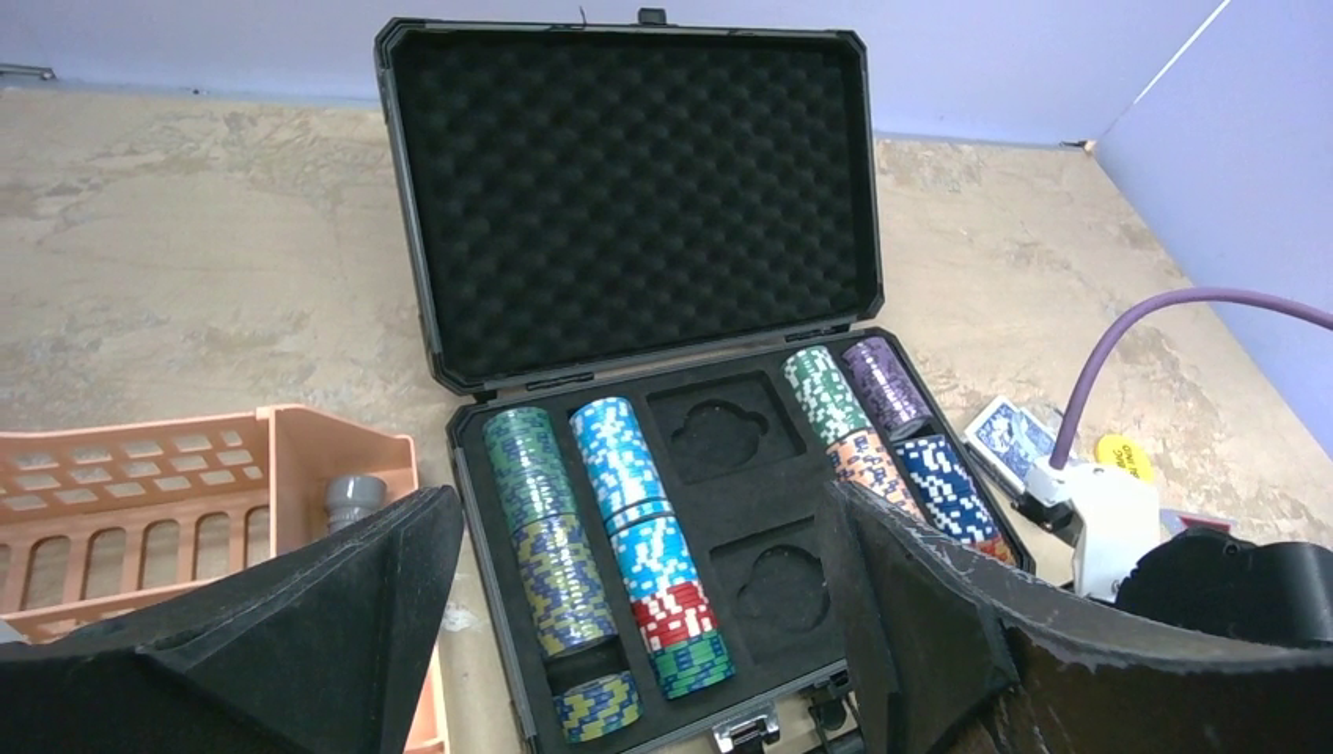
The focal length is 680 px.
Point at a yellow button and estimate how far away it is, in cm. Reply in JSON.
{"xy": [1118, 446], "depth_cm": 57.9}
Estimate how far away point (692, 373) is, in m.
0.451
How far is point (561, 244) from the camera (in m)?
0.427
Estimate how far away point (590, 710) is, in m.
0.313
